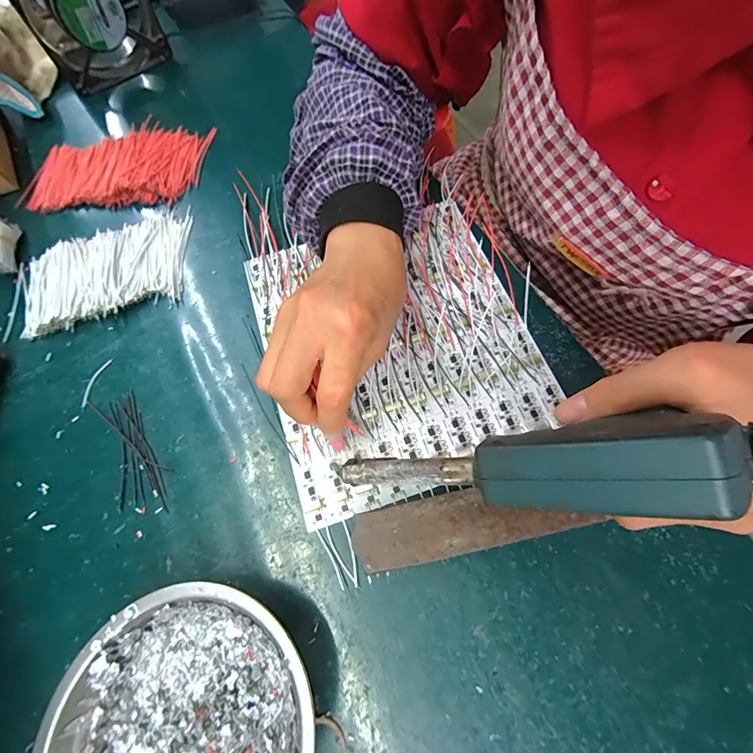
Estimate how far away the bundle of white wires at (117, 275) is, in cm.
32.2
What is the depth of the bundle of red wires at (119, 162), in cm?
37.1
